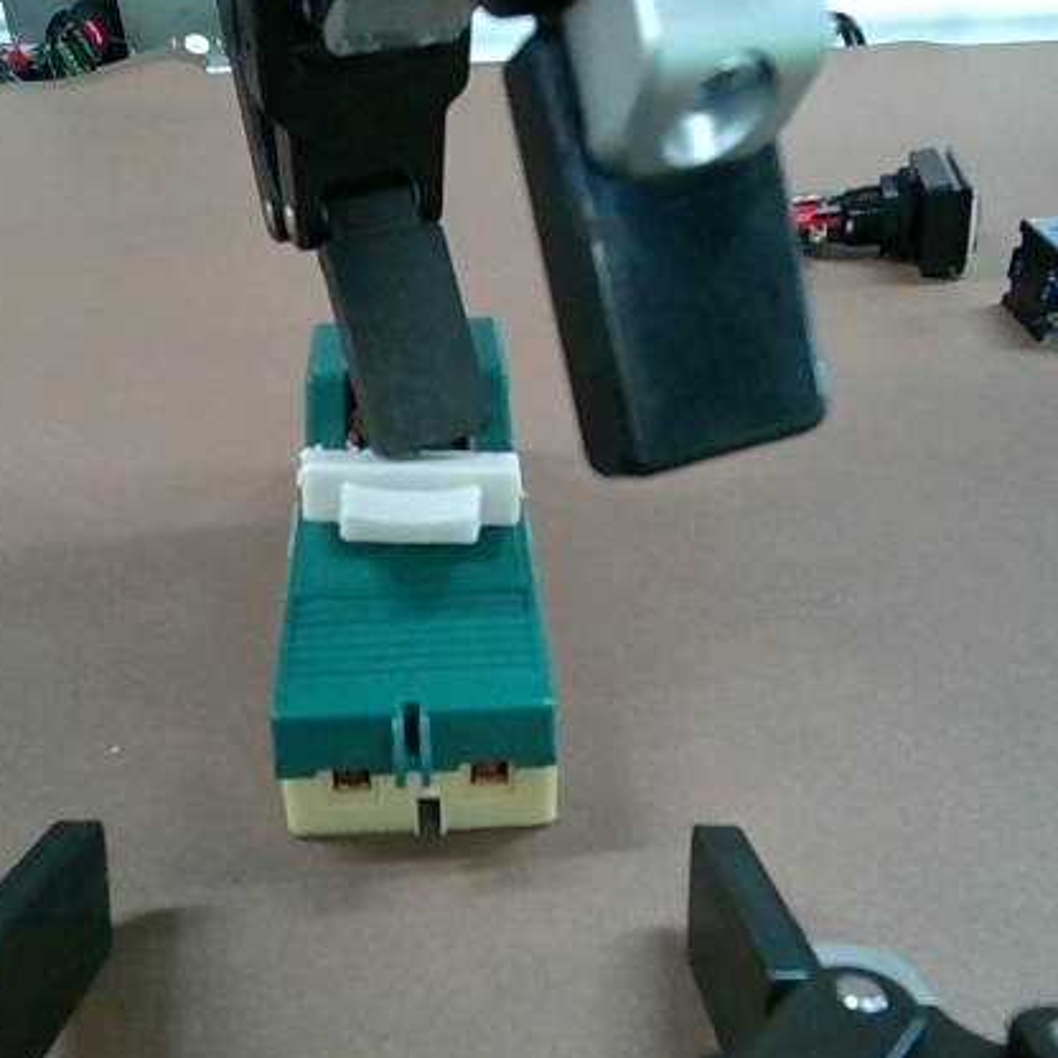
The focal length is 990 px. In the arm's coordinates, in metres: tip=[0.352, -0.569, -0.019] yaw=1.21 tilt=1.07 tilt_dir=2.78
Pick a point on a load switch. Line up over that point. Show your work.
Load switch: pixel (413, 629)
Spot straight below the gripper: (396, 884)
Gap right in the picture: about 0.003 m
Gap up in the picture: about 0.019 m
Picture right, in the arm's axes = (cos(yaw), sin(yaw)) = (cos(1.21), sin(1.21)) = (0.353, 0.936)
Picture up, in the arm's axes = (-sin(yaw), cos(yaw)) = (-0.936, 0.353)
Move = gap right * picture right + gap up * picture up = 0.003 * (0.353, 0.936) + 0.019 * (-0.936, 0.353) = (-0.017, 0.010) m
Goal = tip + move = (0.352, -0.569) + (-0.017, 0.010) = (0.335, -0.559) m
Distance to move = sqrt((-0.017)^2 + 0.010^2) = 0.01972 m
Lined up to begin with (within 0.02 m)? 0.01972 < 0.02, so yes
